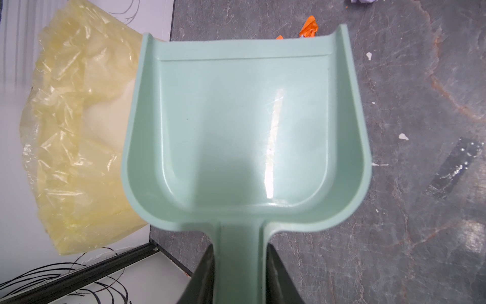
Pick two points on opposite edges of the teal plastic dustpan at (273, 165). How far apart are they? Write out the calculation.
Actual span ~ 13.7 cm
Edge pixels: (122, 172), (371, 161)
Apparent span = sqrt((371 - 122)**2 + (172 - 161)**2) = 249 px
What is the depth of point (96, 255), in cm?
50.5
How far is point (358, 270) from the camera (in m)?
0.25
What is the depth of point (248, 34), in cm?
36.5
